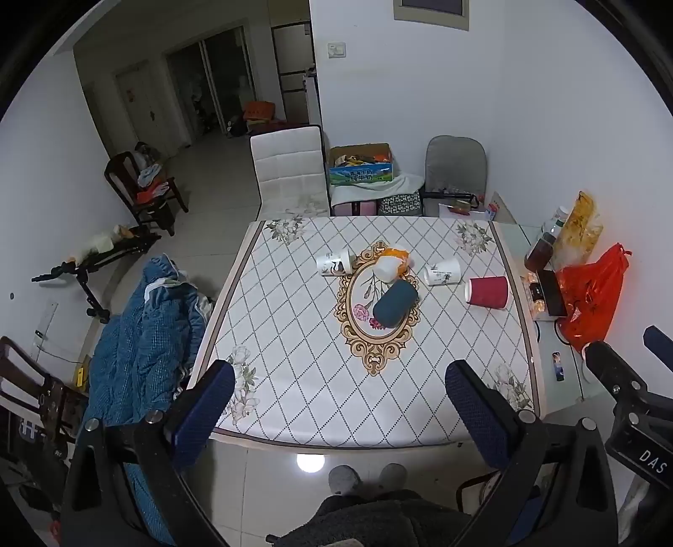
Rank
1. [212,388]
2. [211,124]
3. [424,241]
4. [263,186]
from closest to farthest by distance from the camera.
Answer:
[212,388] < [424,241] < [263,186] < [211,124]

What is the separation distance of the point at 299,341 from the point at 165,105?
16.457ft

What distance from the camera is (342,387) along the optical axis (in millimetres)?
535

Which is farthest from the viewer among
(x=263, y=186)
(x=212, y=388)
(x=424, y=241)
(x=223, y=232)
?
(x=223, y=232)

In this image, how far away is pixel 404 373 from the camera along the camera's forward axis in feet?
1.785

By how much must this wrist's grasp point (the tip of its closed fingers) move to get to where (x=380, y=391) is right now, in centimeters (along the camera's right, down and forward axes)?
(9.3, 19.8, 39.2)

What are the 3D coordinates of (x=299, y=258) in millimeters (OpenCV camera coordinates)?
(-118, -82, 774)

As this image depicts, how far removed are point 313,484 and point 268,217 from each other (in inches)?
56.21

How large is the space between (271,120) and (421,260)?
3.871 meters

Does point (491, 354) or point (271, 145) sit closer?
point (491, 354)

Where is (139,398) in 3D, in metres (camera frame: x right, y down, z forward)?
(-0.886, 0.508, 0.811)

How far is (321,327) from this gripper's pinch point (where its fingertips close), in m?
0.507

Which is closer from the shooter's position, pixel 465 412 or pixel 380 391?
pixel 465 412

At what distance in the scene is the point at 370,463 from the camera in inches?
38.56

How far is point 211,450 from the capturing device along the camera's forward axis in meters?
1.016

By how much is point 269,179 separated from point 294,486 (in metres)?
1.641

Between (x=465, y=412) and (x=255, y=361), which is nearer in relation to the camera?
(x=465, y=412)

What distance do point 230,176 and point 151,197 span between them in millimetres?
1084

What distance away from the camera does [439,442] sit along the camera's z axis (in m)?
0.448

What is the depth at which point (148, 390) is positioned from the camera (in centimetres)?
81.3

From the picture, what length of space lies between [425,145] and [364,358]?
1.313 metres

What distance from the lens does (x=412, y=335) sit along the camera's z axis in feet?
1.959

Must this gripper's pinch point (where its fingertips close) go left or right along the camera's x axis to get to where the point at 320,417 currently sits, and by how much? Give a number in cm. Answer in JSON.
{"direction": "left", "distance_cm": 3.7}

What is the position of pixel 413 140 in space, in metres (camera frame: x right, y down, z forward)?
(0.443, -0.844, 1.289)

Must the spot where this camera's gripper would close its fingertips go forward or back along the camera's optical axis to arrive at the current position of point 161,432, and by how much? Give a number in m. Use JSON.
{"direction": "back", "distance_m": 0.070}

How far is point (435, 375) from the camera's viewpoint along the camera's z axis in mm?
533

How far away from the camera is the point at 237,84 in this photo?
3055mm
